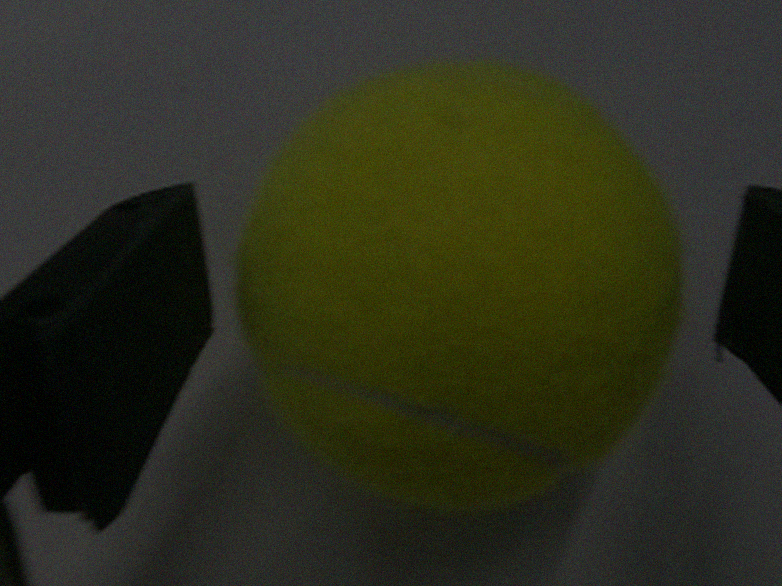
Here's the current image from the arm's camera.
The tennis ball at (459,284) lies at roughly 71 mm from the camera.
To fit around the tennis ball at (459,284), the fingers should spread 58 mm.
